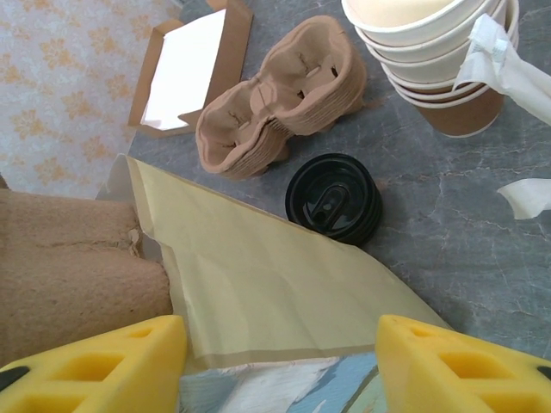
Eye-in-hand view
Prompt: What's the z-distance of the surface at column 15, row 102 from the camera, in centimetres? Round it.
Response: 60

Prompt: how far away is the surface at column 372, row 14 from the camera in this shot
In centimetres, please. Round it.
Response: 20

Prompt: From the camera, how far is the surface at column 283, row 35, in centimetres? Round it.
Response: 50

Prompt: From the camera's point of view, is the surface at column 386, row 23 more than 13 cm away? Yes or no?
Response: yes

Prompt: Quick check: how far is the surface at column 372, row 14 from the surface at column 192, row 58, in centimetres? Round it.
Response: 44

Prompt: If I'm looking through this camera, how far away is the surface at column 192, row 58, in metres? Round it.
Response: 0.57

